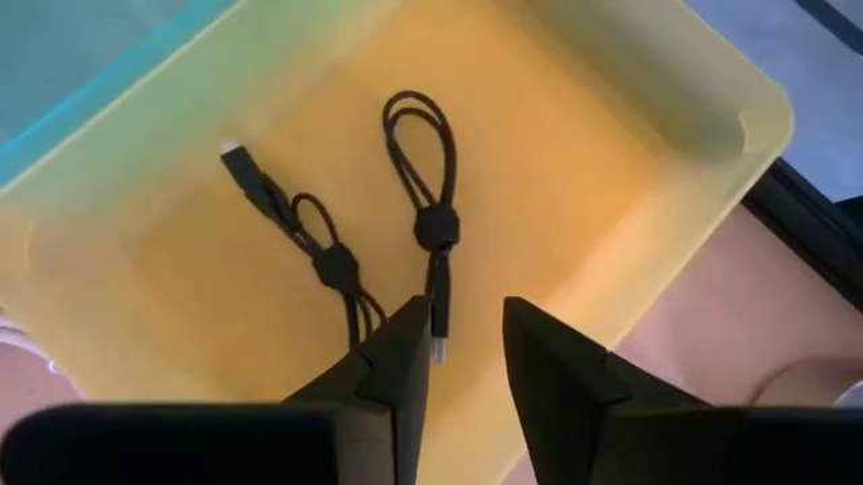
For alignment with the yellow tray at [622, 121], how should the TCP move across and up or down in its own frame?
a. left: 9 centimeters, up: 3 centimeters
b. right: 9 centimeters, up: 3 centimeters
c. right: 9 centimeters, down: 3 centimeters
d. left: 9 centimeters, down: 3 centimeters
b. right: 9 centimeters, up: 3 centimeters
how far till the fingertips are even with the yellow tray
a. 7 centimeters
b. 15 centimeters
b. 15 centimeters
